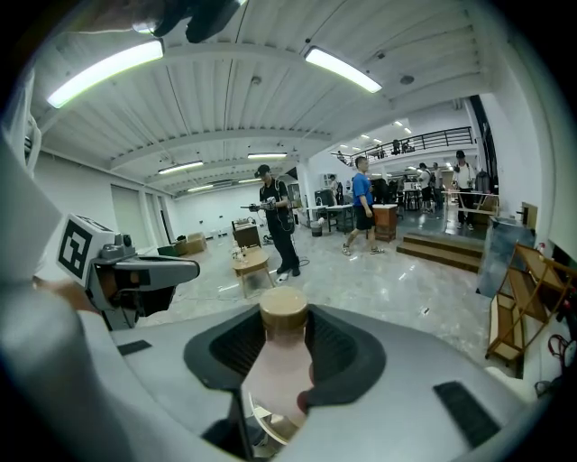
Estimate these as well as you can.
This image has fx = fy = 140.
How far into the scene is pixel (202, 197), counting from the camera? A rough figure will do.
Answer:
approx. 192 inches
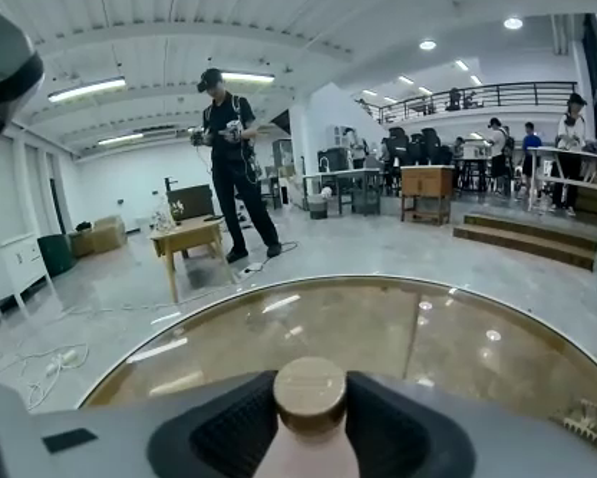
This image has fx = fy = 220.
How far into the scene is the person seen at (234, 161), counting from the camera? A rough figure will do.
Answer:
approx. 70 inches
